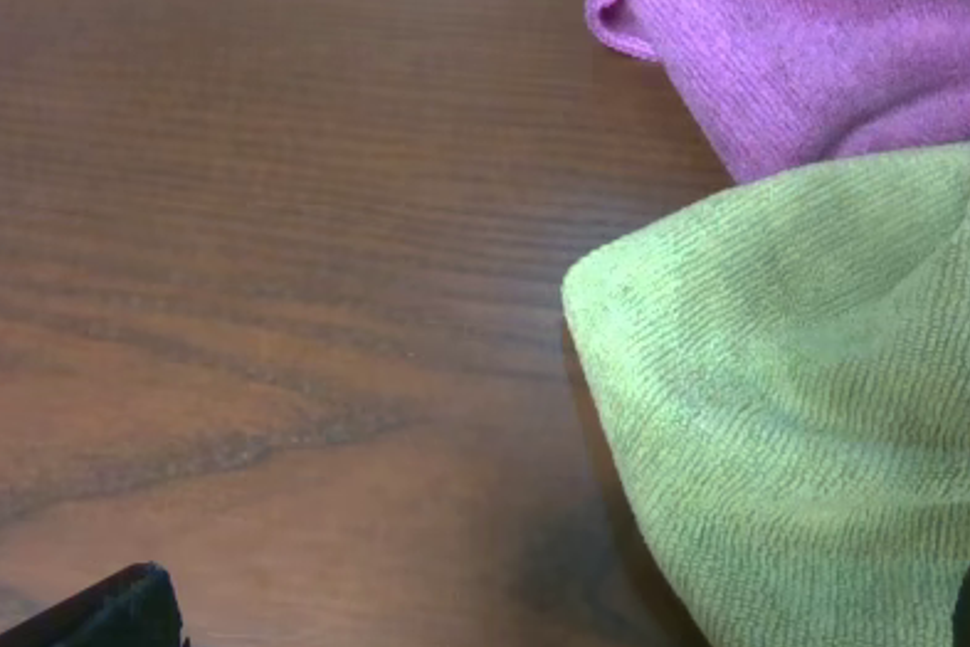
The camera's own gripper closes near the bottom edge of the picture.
### Which way is the purple cloth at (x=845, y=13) from the fingertips, left or right, and how far?
a: left 3.1 in
b: right 3.1 in
b

### State the up/down offset of the purple cloth from the gripper's pointing line in the tool frame.
a: up 2.3 in
b: down 2.3 in
a

### if the hand moves 3.7 in straight ahead, does it still fall short of the purple cloth
a: No
b: Yes
b

